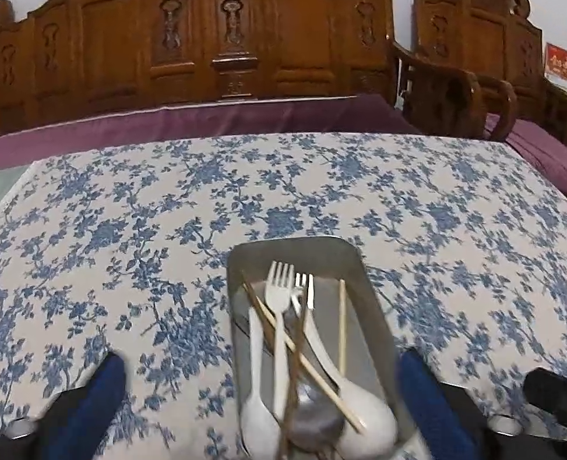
From this vantage point, how far off is point (289, 400)? Measure in inches. Return JSON.

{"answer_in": 9.5}

does point (205, 459) exceed 4 in in distance from the camera
Return JSON.

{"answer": true}

Is it point (130, 142) or point (384, 308) that's farther from the camera? Return JSON.

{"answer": "point (130, 142)"}

So how far away from us is point (344, 228) in this picture? Measure in inches. Return JSON.

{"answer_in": 17.5}

Pick the nearer of point (217, 131) and point (270, 236). Return JSON.

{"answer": "point (270, 236)"}

Measure how far point (130, 142) and point (270, 236) are from each other. Measure in inches. Return JSON.

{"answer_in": 26.9}

